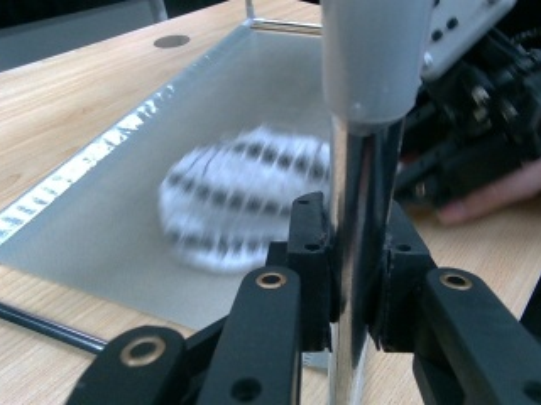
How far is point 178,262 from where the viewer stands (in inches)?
9.43

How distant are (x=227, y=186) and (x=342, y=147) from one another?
19.8cm

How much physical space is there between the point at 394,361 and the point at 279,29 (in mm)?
492

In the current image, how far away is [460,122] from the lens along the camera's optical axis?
180 mm

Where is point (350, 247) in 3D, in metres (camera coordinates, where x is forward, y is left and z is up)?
(0.073, -0.016, -0.009)

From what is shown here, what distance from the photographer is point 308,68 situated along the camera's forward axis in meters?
0.433

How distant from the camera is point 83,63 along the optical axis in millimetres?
491

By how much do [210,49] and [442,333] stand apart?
1.623 feet

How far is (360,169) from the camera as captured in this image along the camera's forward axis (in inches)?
2.49

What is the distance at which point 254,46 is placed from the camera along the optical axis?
1.628 ft

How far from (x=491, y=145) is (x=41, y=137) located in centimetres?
37.9

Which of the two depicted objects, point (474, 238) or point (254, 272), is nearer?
point (254, 272)

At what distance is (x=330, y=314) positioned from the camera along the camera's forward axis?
0.084 m

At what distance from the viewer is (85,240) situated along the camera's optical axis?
0.260m

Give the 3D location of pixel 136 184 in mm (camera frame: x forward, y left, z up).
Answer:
(300, 105, 14)

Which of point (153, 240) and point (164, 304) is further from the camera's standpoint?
point (153, 240)

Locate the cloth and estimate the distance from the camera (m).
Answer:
[239,198], 0.253 m

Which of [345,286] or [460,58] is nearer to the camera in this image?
[345,286]
